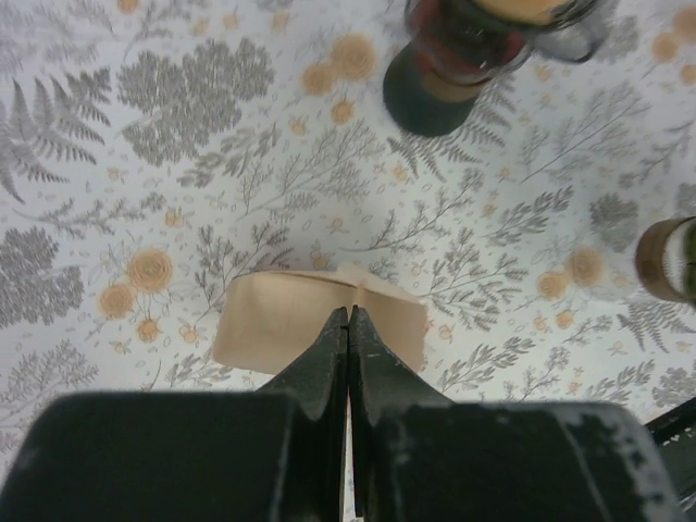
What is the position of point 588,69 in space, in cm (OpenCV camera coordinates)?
(24.4, -20.1, 43.9)

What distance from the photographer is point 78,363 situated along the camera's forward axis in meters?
0.384

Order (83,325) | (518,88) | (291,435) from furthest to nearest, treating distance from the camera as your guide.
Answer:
(518,88) > (83,325) > (291,435)

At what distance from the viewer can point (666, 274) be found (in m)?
0.320

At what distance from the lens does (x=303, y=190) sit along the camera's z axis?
0.407m

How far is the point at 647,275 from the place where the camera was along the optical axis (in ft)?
1.133

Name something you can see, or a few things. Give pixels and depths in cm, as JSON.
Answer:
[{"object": "tan paper coffee filter", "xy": [272, 321], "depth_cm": 26.6}]

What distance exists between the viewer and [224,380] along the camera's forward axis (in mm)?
398

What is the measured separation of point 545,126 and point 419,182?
14.5 centimetres

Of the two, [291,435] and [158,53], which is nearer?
[291,435]

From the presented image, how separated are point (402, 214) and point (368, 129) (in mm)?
89

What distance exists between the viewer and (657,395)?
444 mm

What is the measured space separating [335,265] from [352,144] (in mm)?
119

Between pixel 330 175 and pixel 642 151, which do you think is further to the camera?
pixel 642 151

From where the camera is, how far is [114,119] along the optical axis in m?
0.389

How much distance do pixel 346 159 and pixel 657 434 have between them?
0.432 m

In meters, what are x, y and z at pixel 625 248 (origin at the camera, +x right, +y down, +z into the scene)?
(0.284, -0.014, 0.442)

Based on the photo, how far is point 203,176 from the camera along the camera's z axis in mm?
397
